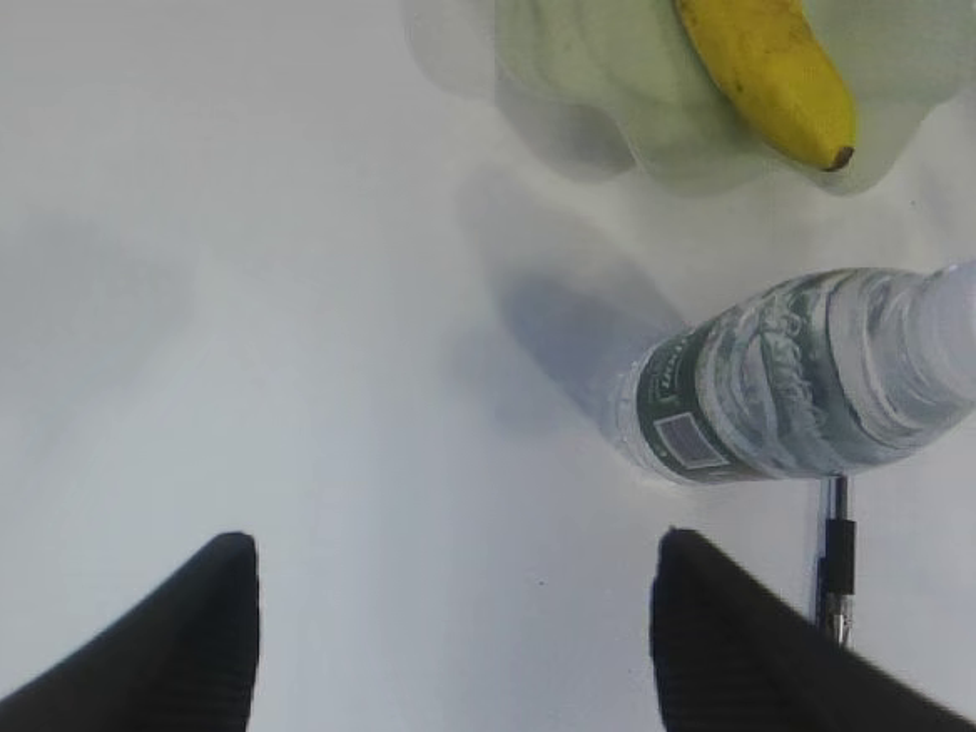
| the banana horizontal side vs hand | Right. |
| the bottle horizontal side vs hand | Right. |
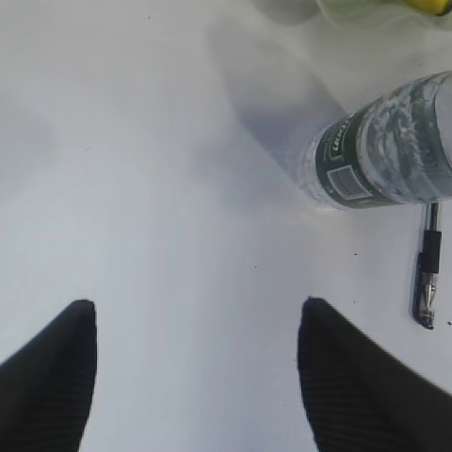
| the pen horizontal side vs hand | Right. |
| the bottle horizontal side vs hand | Right. |
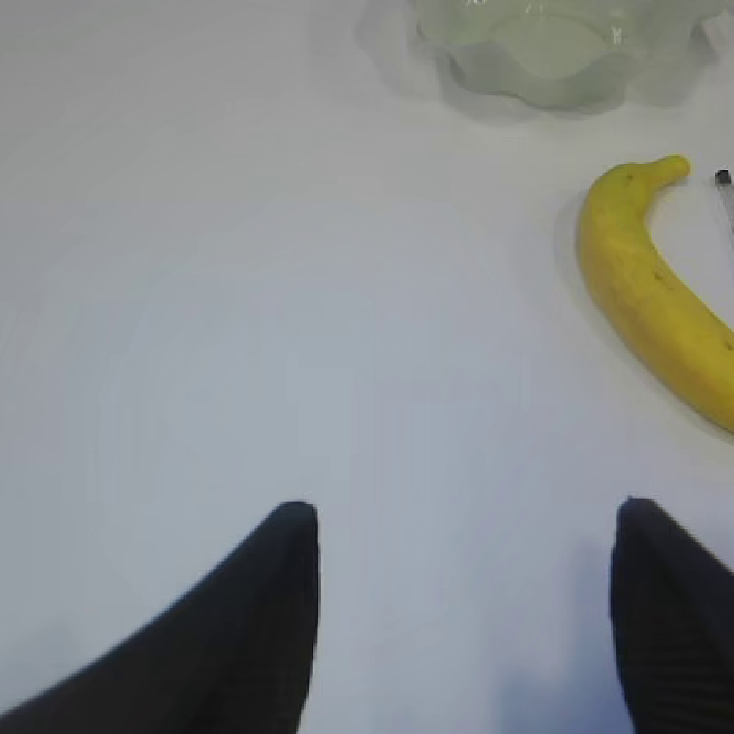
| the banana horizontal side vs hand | Right. |
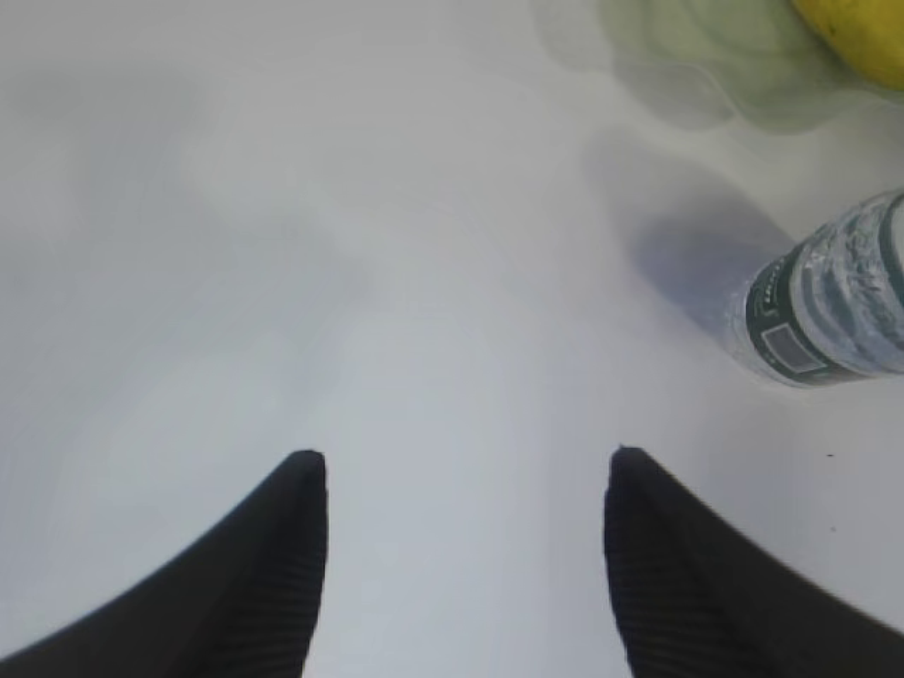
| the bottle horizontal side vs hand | Right. |
